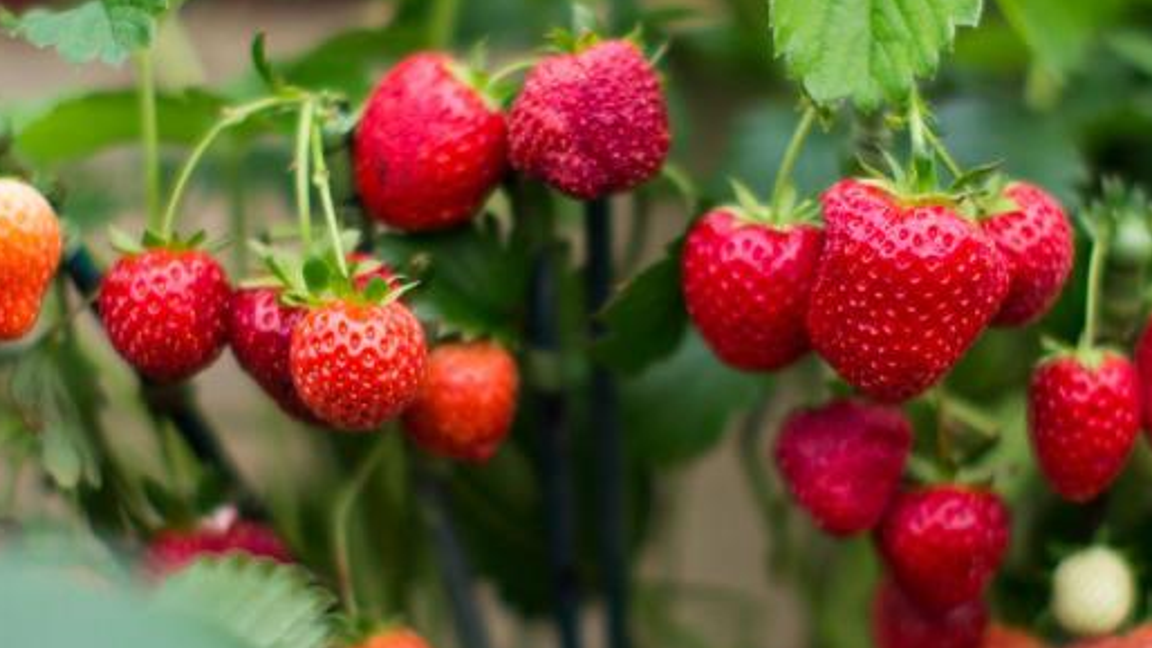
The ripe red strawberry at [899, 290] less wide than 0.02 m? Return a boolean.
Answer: False
